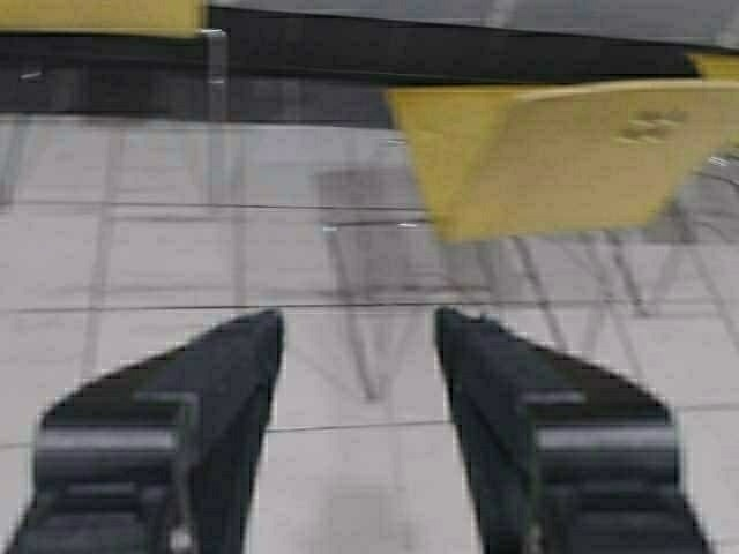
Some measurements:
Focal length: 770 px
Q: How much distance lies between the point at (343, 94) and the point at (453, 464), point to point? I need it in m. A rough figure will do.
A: 1.0 meters
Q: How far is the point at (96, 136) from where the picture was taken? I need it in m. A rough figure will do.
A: 1.8 meters
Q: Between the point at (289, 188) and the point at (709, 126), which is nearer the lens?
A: the point at (709, 126)
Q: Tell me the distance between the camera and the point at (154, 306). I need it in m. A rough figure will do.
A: 1.5 meters
